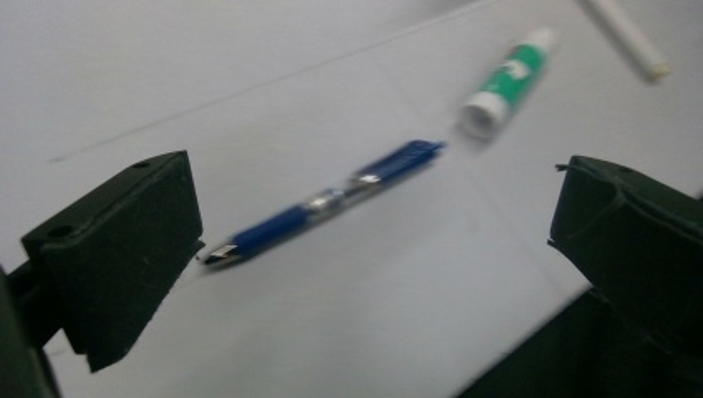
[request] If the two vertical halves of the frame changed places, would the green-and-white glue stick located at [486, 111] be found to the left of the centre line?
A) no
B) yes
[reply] B
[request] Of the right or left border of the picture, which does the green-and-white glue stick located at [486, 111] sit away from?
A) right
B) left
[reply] B
